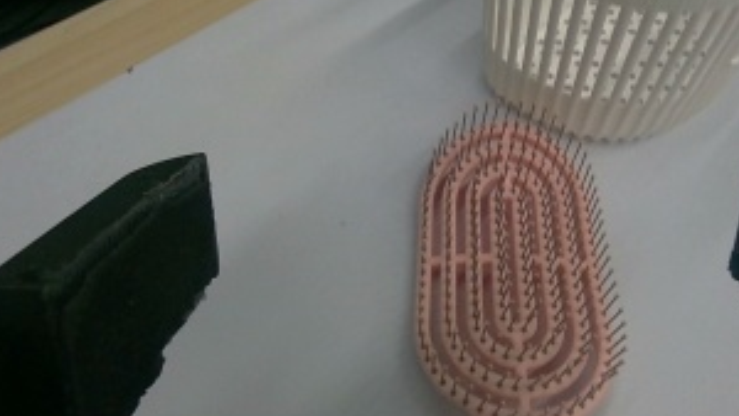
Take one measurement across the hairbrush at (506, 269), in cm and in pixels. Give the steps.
True size ≈ 7.9 cm
Opposite edges: (417, 269), (612, 269)
Size in pixels = 612 − 417 = 195 px
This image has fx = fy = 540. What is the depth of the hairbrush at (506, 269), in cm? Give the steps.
Distance = focal length × true size / size in pixels = 540 × 7.9 / 195 = 21.9 cm
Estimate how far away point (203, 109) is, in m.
0.27
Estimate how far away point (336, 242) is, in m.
0.22
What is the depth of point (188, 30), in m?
0.33
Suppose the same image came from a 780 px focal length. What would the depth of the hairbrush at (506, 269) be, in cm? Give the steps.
Distance = focal length × true size / size in pixels = 780 × 7.9 / 195 = 31.6 cm
